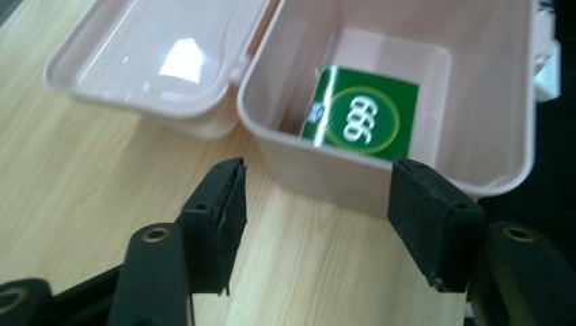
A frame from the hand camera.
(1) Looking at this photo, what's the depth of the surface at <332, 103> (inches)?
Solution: 8.6 inches
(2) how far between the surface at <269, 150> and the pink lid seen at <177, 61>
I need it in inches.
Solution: 4.0 inches
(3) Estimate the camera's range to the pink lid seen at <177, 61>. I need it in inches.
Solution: 8.7 inches
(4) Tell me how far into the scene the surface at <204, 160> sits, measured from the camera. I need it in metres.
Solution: 0.303 metres
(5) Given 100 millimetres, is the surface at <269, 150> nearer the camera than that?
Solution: no
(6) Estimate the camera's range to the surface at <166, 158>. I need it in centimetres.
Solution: 30.7 centimetres
